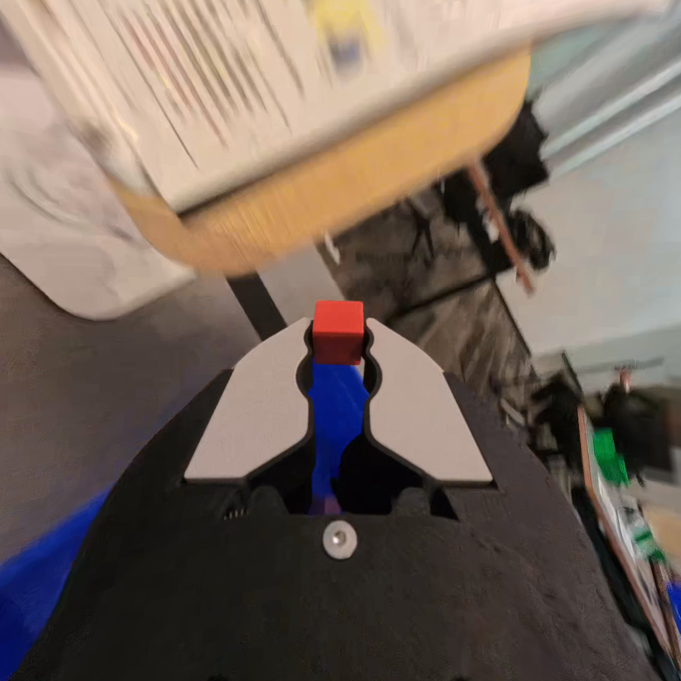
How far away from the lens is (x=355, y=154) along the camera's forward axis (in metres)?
0.154

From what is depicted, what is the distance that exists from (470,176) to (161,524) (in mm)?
1622

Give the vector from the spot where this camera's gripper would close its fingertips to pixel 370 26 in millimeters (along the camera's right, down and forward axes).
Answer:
(16, -155, 4)

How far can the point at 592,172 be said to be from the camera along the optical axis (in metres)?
3.083

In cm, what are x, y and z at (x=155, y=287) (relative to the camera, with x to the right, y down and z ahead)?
(-18.5, -5.3, 28.6)

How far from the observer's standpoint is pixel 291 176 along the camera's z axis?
151 mm

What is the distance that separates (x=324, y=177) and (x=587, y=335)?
4806 millimetres

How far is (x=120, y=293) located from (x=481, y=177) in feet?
4.472

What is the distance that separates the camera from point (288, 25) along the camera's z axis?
145 mm

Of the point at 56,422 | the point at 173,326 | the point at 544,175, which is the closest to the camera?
the point at 56,422

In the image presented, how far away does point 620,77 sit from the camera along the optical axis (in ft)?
8.816

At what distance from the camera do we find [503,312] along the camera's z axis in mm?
4076

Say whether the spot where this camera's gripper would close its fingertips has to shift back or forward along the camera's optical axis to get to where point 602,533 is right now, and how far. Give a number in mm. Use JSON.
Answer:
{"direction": "forward", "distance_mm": 1518}

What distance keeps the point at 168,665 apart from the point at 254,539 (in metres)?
0.016

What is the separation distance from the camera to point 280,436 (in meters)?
0.072

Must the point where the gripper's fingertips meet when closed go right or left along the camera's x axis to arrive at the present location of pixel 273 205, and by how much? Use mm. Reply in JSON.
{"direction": "left", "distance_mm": 35}

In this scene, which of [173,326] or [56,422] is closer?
[56,422]

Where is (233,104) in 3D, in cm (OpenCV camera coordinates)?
(-5.4, -11.9, 14.5)

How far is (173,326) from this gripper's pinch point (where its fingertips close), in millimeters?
222

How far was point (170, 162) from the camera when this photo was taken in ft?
0.459

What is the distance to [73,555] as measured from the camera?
0.649ft

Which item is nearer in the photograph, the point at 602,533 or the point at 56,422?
the point at 56,422

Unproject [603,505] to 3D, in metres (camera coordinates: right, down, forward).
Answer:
(1.404, 0.882, 1.523)

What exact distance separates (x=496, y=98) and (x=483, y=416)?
18.0 cm

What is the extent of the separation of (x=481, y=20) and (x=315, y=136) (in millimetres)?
110

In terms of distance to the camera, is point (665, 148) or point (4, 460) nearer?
point (4, 460)

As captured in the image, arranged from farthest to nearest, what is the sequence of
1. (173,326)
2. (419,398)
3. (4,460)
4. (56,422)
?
(173,326), (56,422), (4,460), (419,398)
